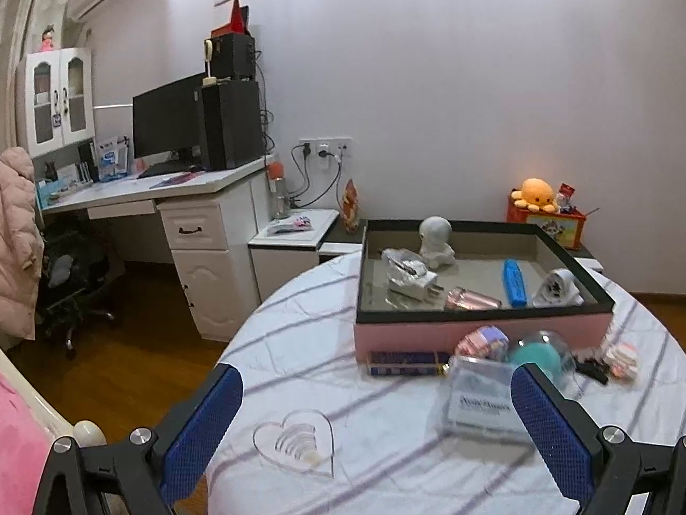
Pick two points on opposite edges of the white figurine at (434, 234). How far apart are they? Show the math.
Actual size ≈ 7.7 cm
Opposite edges: (432, 216), (439, 269)
Size in the image = √((439 − 432)² + (269 − 216)²) = 53 px
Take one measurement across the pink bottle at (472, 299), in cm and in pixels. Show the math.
Actual size ≈ 5.5 cm
Opposite edges: (446, 298), (500, 301)
Size in the image = √((500 − 446)² + (301 − 298)²) = 54 px
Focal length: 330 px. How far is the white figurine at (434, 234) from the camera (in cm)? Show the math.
Distance from the camera = focal length × actual size ÷ size in the image = 330 × 7.7 ÷ 53 = 47.9 cm
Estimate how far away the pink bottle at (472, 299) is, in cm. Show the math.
Distance from the camera = focal length × actual size ÷ size in the image = 330 × 5.5 ÷ 54 = 33.6 cm
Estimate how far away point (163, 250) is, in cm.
186.4
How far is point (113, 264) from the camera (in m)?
1.808
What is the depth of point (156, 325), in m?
1.456
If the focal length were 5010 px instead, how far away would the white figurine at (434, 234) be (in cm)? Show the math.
Distance from the camera = focal length × actual size ÷ size in the image = 5010 × 7.7 ÷ 53 = 727.9 cm
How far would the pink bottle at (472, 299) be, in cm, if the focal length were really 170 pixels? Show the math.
Distance from the camera = focal length × actual size ÷ size in the image = 170 × 5.5 ÷ 54 = 17.3 cm
